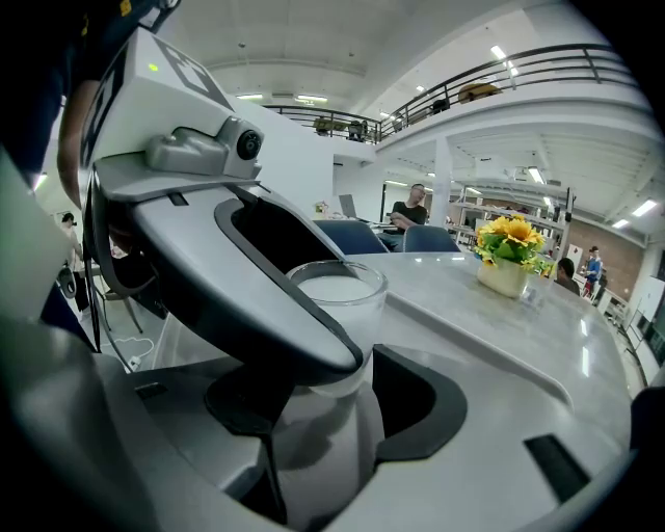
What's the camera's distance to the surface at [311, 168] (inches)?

98.0 in

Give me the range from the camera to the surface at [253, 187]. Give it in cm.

11.5 cm

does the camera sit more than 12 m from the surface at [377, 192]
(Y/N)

N

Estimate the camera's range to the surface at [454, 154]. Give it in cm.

271.6 cm

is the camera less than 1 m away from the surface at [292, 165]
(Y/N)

N

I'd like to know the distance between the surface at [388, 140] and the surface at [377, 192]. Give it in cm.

199.3 cm

